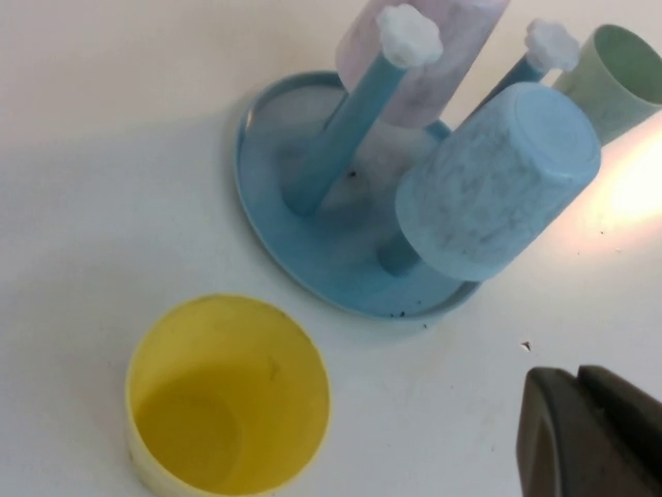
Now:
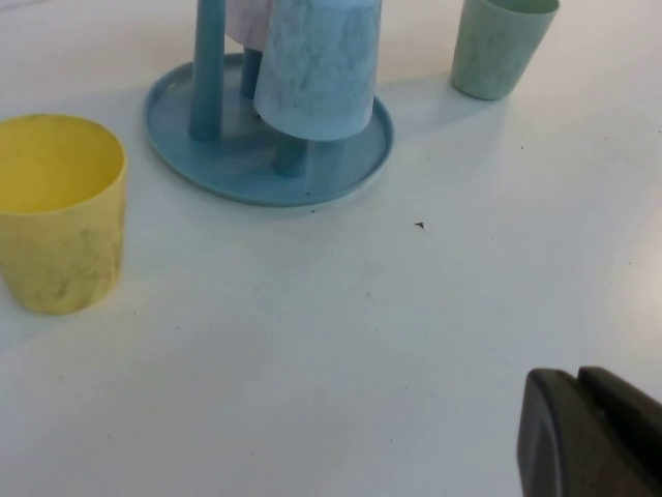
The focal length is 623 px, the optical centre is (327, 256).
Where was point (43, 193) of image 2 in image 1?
[179, 354]
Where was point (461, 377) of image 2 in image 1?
out of view
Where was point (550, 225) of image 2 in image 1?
[635, 340]
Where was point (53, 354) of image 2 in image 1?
out of view
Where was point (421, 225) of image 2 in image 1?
[527, 345]
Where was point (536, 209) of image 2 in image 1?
[621, 319]
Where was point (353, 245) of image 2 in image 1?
[468, 373]
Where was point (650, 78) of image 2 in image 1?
out of view
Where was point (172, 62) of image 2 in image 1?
[242, 78]
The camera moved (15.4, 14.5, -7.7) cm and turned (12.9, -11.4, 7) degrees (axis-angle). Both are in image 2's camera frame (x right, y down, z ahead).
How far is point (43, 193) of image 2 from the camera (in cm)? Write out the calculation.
Same point in image 1: (179, 354)
Lens distortion: small
With the camera's turn undone = (179, 354) rotated by (-12.9, 11.4, -7) degrees = (323, 512)
Disparity in y = 512 - 193 = 319 px
Pixels from centre = 512 - 256 = 256 px
Depth = (focal length * move down - pixels from centre * move ahead) / disparity = (623 * 14.5 - 256 * (-7.7)) / 319 = (9033.5 - (-1971.2)) / 319 = 11004.7 / 319 = 34.5 cm
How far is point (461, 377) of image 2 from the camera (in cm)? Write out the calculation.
Same point in image 1: out of view, so can't triangulate
Depth by eye ≈ 35.0 cm
